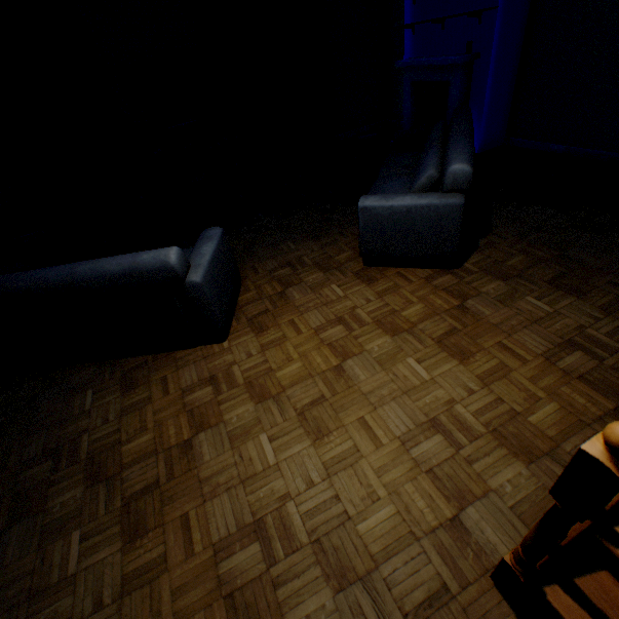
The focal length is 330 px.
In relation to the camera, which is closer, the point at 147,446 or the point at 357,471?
the point at 357,471

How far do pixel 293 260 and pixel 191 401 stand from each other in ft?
6.90

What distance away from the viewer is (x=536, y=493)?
1767mm

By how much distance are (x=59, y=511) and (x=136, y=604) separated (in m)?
0.89

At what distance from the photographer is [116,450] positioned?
2.41 m

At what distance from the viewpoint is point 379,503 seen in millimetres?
1852

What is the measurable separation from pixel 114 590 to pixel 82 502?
25.6 inches

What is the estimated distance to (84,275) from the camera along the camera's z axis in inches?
99.8

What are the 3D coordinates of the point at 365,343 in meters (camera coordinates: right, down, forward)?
(0.48, 0.29, 2.80)

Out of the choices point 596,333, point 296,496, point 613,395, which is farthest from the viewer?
point 596,333

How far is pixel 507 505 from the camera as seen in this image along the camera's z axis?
1746 millimetres

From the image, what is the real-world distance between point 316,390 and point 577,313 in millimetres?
2172

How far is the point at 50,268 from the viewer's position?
264cm

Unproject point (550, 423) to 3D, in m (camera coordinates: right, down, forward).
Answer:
(1.48, 0.70, 2.03)

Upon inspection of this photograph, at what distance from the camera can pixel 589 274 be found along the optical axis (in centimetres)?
297

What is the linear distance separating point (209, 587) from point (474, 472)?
5.12ft

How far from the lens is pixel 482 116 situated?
5.37 m

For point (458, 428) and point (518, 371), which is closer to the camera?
point (458, 428)

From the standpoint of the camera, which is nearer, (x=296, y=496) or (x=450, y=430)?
(x=296, y=496)

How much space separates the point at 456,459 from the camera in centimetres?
196

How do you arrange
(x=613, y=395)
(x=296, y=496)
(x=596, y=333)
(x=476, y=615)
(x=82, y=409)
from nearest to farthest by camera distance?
(x=476, y=615) → (x=296, y=496) → (x=613, y=395) → (x=596, y=333) → (x=82, y=409)

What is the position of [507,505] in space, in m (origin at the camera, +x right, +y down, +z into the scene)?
(1.04, 1.04, 1.75)

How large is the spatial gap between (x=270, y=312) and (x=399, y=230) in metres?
1.51
